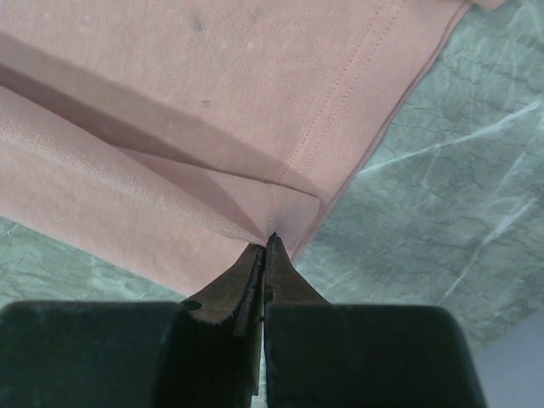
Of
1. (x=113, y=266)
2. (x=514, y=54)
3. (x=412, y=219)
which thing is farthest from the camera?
(x=113, y=266)

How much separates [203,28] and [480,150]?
0.434 feet

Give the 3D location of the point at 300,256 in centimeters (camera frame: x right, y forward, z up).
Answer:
(1.2, 18.2, -2.9)

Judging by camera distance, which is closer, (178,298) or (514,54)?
(514,54)

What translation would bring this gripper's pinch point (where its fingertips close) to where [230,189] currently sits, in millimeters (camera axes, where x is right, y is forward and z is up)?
(-17, 11, 24)

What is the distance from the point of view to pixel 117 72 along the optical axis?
0.474 feet

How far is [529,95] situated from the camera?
13.9 cm

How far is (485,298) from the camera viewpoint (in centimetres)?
18.8

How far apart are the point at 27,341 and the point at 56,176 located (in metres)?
0.164

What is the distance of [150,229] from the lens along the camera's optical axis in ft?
0.587

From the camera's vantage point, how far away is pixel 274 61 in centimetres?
13.9

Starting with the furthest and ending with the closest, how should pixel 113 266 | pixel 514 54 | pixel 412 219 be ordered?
pixel 113 266, pixel 412 219, pixel 514 54

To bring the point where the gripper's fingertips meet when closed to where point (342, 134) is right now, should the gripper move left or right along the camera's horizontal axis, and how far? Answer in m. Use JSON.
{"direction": "right", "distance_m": 0.034}

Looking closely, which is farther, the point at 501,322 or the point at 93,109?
the point at 501,322

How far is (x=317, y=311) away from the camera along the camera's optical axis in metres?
0.034

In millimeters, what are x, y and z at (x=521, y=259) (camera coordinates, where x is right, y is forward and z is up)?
(129, 175, -30)

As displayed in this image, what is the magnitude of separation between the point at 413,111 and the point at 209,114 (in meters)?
0.090

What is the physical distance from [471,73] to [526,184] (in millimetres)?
62

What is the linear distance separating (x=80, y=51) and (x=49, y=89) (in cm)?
2.4

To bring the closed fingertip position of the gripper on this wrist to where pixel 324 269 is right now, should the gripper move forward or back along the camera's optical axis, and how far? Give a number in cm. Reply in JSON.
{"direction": "forward", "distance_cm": 3.6}

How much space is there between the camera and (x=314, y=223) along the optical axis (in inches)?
6.74

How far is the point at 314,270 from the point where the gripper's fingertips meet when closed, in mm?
49

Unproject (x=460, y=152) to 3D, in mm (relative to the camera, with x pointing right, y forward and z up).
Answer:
(83, 152, 23)

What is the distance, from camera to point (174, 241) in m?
0.181

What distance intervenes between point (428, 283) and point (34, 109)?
214 mm

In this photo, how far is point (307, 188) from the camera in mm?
164

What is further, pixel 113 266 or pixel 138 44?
pixel 113 266
